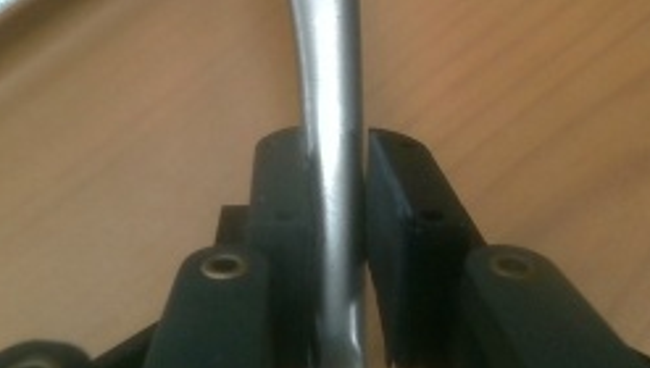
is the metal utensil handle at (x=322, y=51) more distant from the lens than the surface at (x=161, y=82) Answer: no
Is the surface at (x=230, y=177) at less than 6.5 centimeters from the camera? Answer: no
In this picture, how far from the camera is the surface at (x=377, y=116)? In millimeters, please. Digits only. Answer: 149
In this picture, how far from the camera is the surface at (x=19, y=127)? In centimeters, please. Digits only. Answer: 13.5
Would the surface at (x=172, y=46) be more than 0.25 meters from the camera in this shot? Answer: no
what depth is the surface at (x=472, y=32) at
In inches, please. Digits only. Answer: 6.2
